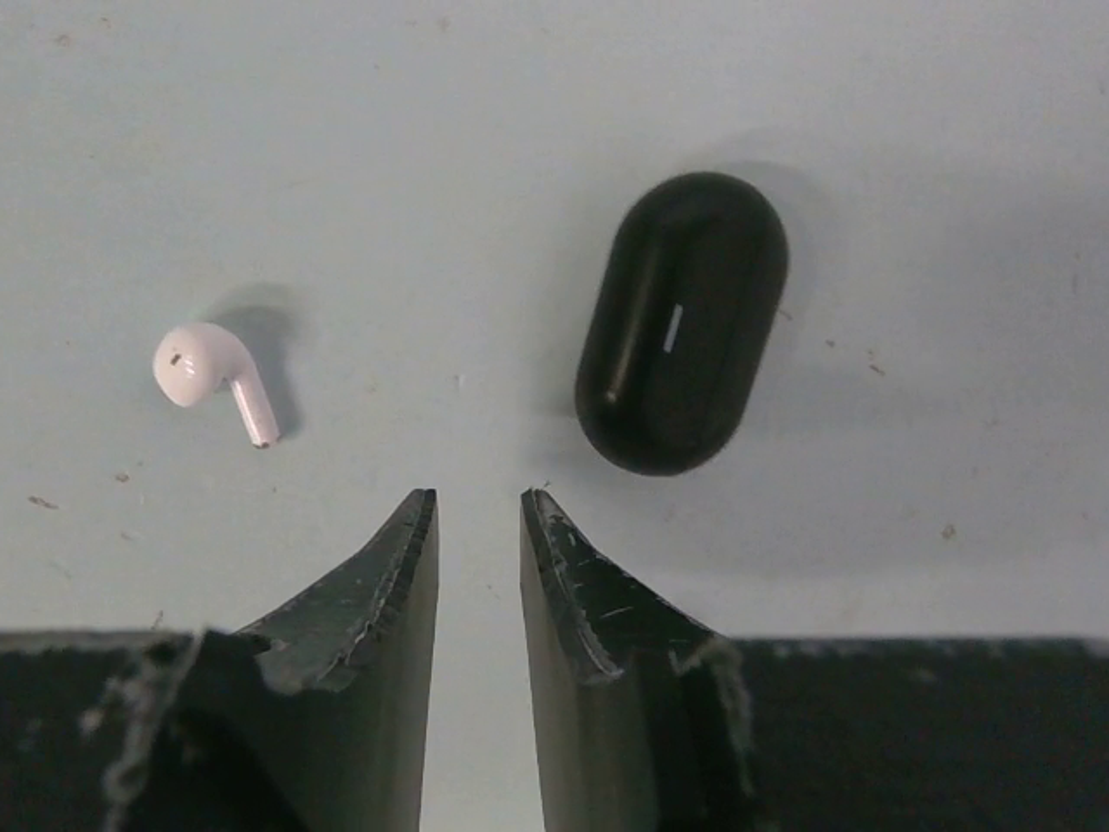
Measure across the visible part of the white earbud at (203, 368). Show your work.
Real span ≈ 2.5 cm
Opposite edges: (159, 345), (270, 403)
Apparent span = √((270 − 159)² + (403 − 345)²) = 125 px
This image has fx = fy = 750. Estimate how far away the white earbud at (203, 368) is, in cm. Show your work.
Depth = focal length × real span ÷ apparent span = 750 × 2.5 ÷ 125 = 15.0 cm
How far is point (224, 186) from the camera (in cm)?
15.2
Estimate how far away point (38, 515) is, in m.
0.161
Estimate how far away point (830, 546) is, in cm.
20.4
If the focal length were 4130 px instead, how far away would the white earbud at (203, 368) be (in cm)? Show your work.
Depth = focal length × real span ÷ apparent span = 4130 × 2.5 ÷ 125 = 82.6 cm
